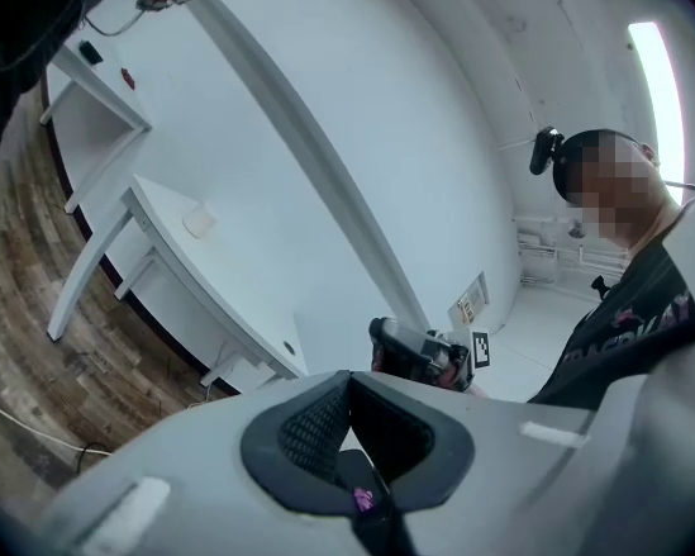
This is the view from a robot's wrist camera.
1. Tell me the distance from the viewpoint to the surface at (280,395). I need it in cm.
7.8 cm
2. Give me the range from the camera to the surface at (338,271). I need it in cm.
118.2 cm
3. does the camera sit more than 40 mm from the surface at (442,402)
Yes
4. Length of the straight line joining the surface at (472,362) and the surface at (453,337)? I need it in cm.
4.7 cm
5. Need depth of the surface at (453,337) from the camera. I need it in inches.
10.2 in
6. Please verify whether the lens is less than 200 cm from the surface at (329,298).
Yes
